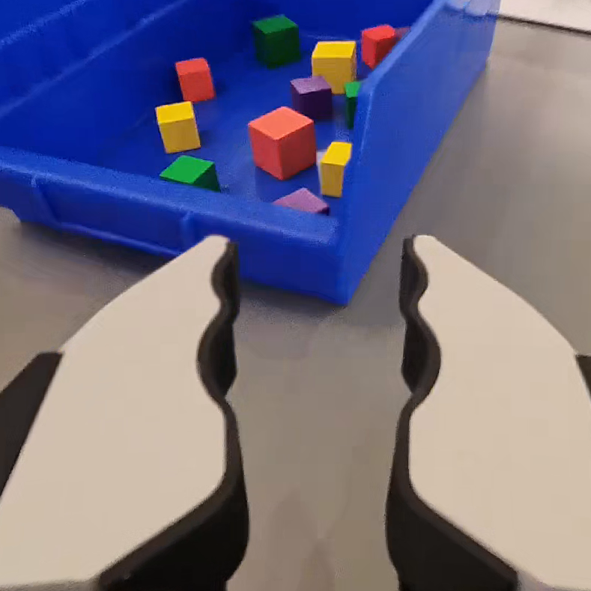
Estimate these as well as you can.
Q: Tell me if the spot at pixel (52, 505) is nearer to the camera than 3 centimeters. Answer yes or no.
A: No
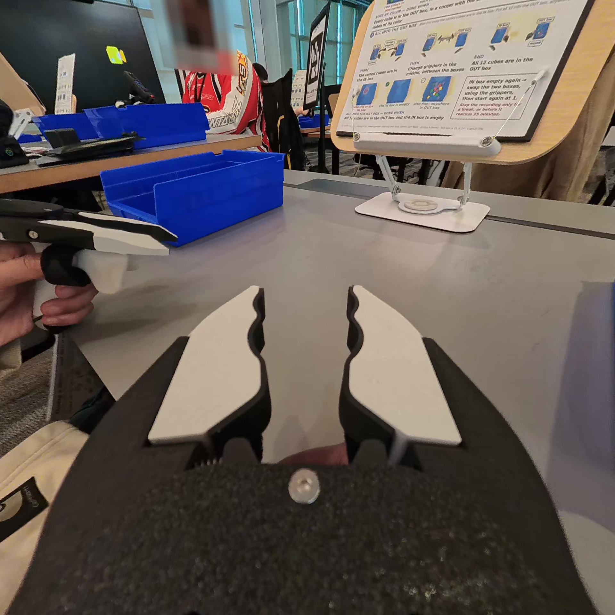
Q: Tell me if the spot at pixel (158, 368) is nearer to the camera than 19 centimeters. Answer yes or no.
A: Yes
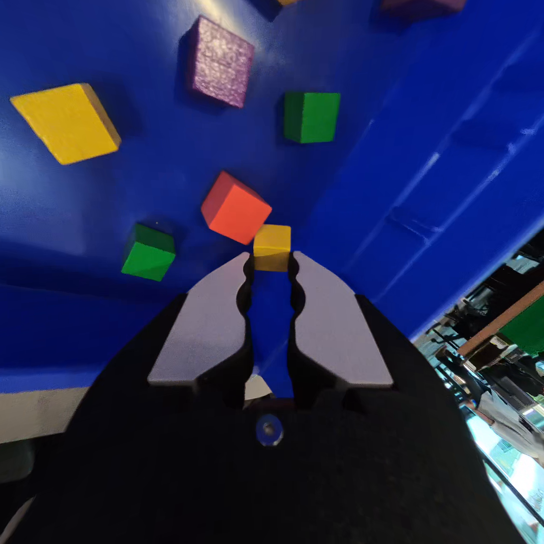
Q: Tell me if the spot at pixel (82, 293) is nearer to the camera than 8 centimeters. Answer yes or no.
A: No
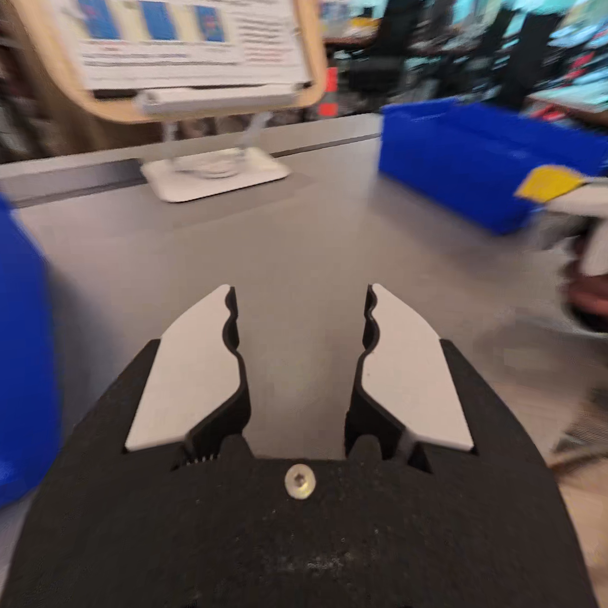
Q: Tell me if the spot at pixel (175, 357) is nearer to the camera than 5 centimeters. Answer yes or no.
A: No
